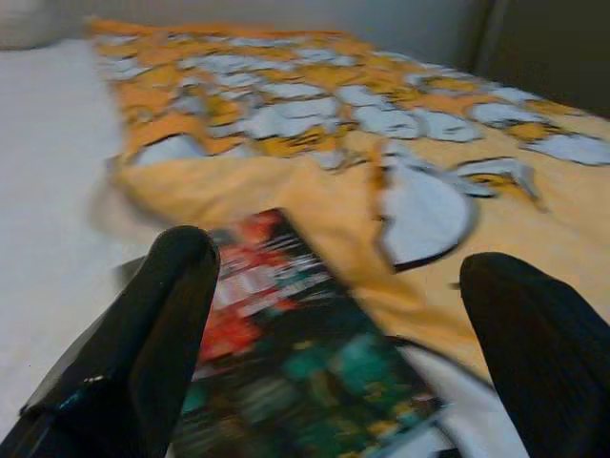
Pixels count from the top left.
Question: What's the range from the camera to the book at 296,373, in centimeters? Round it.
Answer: 21 centimeters

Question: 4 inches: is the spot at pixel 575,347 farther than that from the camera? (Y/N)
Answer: N

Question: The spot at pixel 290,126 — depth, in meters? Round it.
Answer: 0.53 meters

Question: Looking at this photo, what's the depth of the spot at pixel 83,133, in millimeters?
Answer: 499 millimeters

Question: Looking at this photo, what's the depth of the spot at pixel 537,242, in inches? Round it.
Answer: 11 inches

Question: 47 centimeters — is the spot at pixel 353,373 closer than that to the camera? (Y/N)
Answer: Y

